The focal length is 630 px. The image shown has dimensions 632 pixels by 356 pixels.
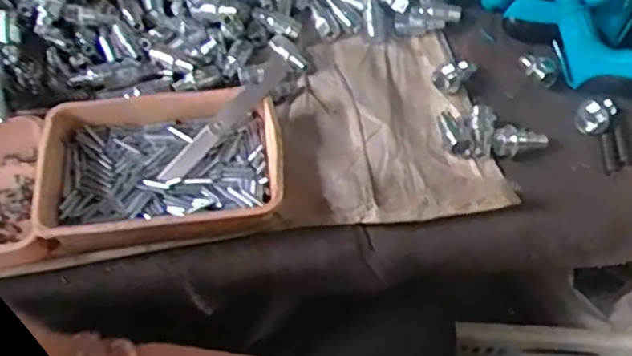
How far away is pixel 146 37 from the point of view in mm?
640

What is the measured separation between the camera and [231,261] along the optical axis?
1.732 feet

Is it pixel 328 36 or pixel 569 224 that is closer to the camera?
pixel 569 224

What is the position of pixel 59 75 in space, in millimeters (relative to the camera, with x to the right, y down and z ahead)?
(-252, -101, 622)

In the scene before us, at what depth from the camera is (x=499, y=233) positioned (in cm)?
53.3

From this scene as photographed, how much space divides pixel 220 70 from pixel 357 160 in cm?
17.2

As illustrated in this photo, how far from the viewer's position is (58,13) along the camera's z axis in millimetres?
634

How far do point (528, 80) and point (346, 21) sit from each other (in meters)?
0.197

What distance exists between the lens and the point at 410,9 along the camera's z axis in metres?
0.663

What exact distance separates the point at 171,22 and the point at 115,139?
143mm

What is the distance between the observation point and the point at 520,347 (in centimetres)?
77.3

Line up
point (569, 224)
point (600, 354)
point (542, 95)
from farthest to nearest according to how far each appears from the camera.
1. point (600, 354)
2. point (542, 95)
3. point (569, 224)

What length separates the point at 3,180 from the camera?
1.900ft

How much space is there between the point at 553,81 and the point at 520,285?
11.43 inches

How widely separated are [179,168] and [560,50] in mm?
383

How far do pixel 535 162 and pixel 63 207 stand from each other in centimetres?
41.8

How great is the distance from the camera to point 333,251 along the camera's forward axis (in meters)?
0.538

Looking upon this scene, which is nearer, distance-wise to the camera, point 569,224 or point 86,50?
point 569,224

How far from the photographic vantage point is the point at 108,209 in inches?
21.35

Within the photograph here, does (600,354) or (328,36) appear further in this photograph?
(600,354)

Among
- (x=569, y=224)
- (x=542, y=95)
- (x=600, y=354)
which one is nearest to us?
(x=569, y=224)

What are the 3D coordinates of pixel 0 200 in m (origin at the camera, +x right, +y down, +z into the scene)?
(-0.283, 0.020, 0.566)

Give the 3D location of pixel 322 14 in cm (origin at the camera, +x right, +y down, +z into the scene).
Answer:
(0.7, -17.3, 66.6)
